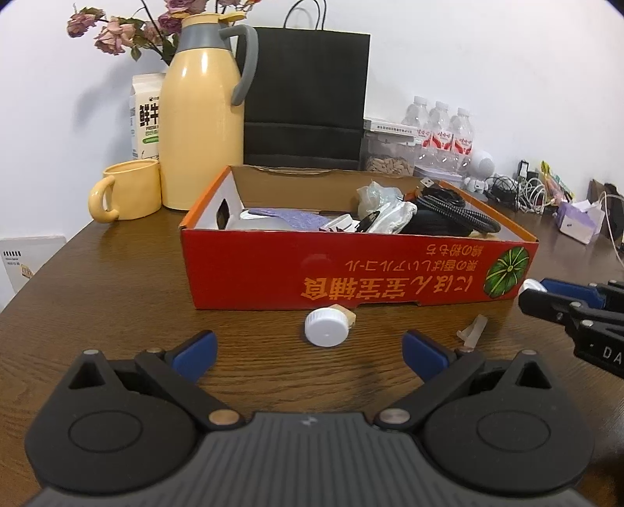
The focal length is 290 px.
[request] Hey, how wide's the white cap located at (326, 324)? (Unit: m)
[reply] It's about 0.029 m across.
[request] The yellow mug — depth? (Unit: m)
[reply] Depth: 0.358 m.
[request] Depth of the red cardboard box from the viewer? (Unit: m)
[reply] 0.205 m from the camera.
